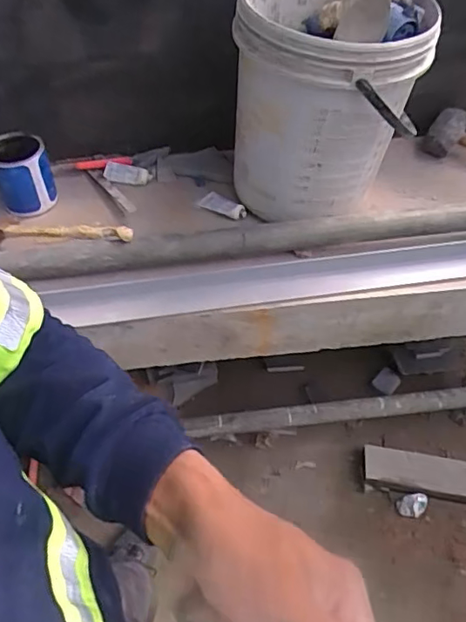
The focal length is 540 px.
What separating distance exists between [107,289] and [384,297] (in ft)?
1.479

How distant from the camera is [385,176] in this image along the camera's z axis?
1152 millimetres

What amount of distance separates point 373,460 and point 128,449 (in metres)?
1.298

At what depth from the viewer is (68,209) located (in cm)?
105.2

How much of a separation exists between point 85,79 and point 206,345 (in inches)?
24.01

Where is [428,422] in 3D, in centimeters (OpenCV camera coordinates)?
(56.2, 31.6, 160.1)

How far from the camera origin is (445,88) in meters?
1.241

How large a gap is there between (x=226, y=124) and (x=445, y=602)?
119.8cm

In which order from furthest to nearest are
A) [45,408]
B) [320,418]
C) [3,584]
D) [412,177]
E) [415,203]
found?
1. [320,418]
2. [412,177]
3. [415,203]
4. [45,408]
5. [3,584]

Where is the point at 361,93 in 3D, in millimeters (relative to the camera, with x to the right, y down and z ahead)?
(177, -301, 737)

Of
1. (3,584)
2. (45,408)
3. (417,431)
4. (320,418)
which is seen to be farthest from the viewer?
(417,431)

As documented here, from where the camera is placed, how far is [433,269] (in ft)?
3.036

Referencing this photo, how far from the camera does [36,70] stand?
42.82 inches

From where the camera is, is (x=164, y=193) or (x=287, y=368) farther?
(x=287, y=368)

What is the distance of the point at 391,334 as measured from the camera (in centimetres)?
97.2

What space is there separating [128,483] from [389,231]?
0.728 m

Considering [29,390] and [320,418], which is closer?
[29,390]

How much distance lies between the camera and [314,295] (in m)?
0.891

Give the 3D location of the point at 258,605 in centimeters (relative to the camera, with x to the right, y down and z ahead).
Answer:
(1.1, 13.0, 25.1)

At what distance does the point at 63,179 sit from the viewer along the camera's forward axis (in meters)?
1.079

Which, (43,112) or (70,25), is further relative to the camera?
(43,112)

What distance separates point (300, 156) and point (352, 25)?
23.9cm

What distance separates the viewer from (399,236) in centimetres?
93.4
